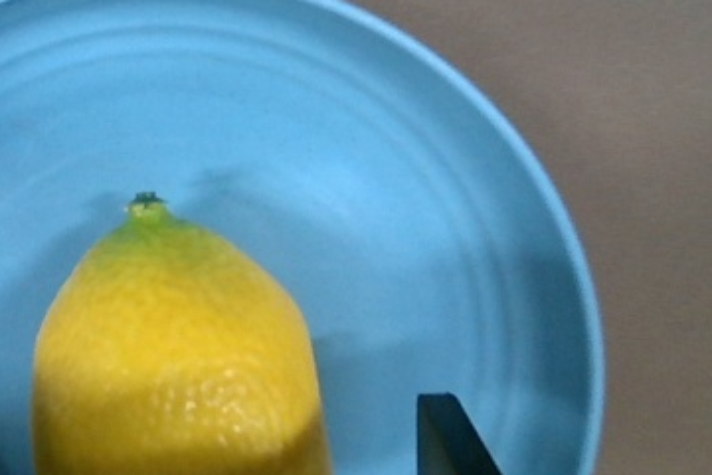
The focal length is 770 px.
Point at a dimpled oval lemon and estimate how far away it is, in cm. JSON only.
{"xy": [178, 420], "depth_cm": 13.2}
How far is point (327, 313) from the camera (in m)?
0.18
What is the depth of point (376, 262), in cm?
17.7
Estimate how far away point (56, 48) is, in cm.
16.4
